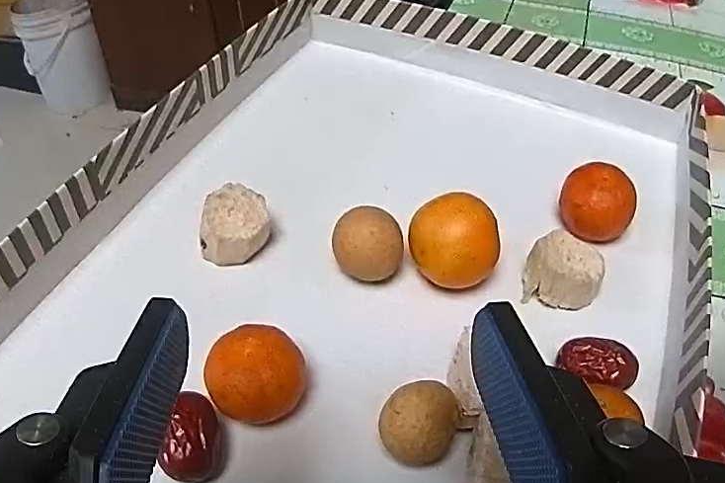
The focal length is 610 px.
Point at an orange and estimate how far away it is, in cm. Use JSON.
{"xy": [452, 234], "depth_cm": 20.4}
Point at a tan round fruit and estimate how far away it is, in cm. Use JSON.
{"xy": [364, 239], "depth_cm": 21.3}
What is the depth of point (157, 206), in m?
0.253
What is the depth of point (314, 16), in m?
0.348
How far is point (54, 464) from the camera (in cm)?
6.9
